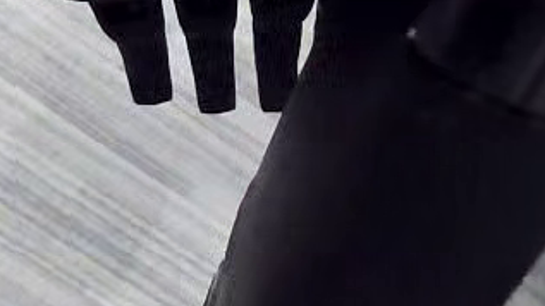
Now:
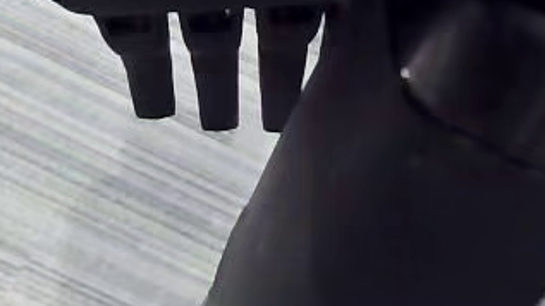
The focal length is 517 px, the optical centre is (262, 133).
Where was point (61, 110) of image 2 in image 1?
[25, 142]
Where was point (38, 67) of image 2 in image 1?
[9, 95]
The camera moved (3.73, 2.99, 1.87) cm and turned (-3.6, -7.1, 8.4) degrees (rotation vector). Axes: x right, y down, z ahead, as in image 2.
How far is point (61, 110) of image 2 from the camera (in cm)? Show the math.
In image 1: (25, 142)
Lens distortion: small
Without the rotation = (25, 142) rotated by (3.6, 7.1, -8.4) degrees = (100, 138)
Parallax in x = 100 - 61 = 39 px
Pixels from centre = 100 - 262 = -162 px
Depth = (focal length · move right - pixels from centre · move ahead) / parallax = (517 · 3.73 - (-162) · 1.87) / 39 = (1928.41 - (-302.94)) / 39 = 2231.35 / 39 = 57.2 cm
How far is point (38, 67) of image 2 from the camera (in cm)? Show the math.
In image 1: (9, 95)
Lens distortion: small
Without the rotation = (9, 95) rotated by (3.6, 7.1, -8.4) degrees = (78, 96)
Parallax in x = 78 - 38 = 40 px
Pixels from centre = 78 - 262 = -184 px
Depth = (focal length · move right - pixels from centre · move ahead) / parallax = (517 · 3.73 - (-184) · 1.87) / 40 = (1928.41 - (-344.08)) / 40 = 2272.49 / 40 = 56.8 cm
